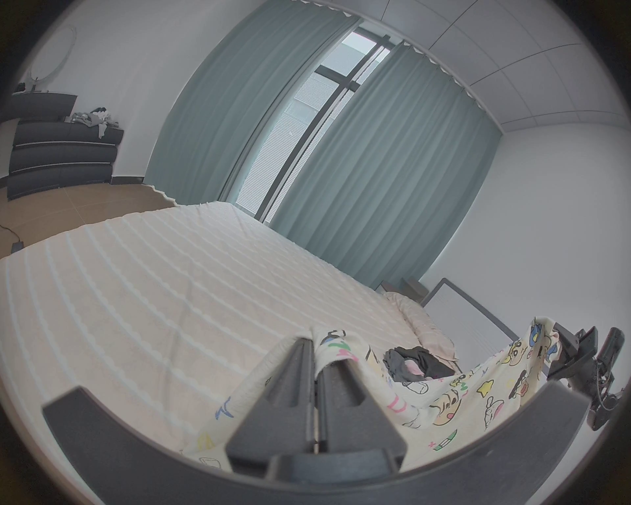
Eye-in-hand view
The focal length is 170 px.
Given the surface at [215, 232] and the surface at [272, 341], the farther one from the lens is the surface at [215, 232].
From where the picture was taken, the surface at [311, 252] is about 1.61 meters away.
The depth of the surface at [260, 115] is 1.24 meters.
